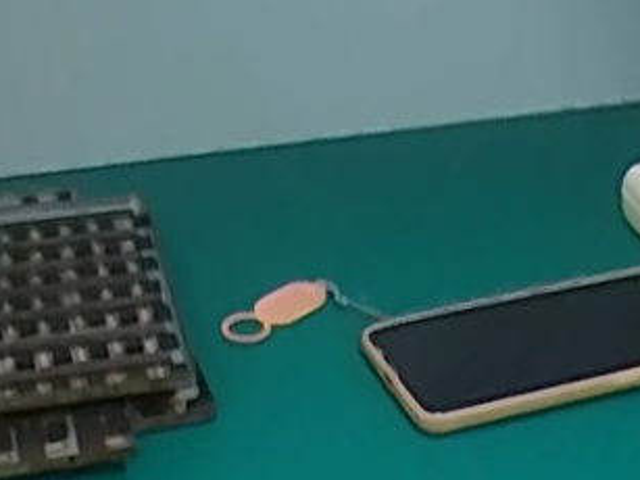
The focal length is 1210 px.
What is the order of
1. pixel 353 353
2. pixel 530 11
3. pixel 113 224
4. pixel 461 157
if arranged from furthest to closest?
pixel 530 11, pixel 461 157, pixel 113 224, pixel 353 353

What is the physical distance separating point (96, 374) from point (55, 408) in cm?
2.2

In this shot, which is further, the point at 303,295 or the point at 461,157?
the point at 461,157

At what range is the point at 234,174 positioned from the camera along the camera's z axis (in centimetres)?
72.1

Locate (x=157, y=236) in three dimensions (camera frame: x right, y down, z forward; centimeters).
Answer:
(-8.3, -0.2, 61.3)

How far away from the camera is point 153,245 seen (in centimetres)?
59.4

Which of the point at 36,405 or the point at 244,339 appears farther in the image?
the point at 244,339

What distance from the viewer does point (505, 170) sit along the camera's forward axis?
785mm

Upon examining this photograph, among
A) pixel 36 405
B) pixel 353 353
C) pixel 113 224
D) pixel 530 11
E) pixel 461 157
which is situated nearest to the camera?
pixel 36 405

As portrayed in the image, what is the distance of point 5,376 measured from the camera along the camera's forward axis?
498mm

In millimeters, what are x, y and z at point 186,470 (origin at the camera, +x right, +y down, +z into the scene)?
(-53, 91, 480)

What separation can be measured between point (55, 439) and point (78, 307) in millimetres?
85

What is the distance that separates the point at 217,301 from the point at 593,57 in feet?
1.452

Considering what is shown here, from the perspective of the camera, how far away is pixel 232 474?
48.9 cm

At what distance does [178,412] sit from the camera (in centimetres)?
50.0

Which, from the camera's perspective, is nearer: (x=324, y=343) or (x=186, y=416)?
(x=186, y=416)

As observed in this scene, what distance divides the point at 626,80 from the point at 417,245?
0.298 metres

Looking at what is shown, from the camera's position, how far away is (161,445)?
491 mm

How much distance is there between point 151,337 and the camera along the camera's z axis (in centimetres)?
52.6

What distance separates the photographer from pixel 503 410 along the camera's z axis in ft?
1.671

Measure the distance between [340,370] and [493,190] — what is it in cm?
28.9

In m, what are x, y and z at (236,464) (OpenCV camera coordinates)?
(-0.034, 0.091, 0.491)

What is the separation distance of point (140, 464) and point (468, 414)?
0.136m
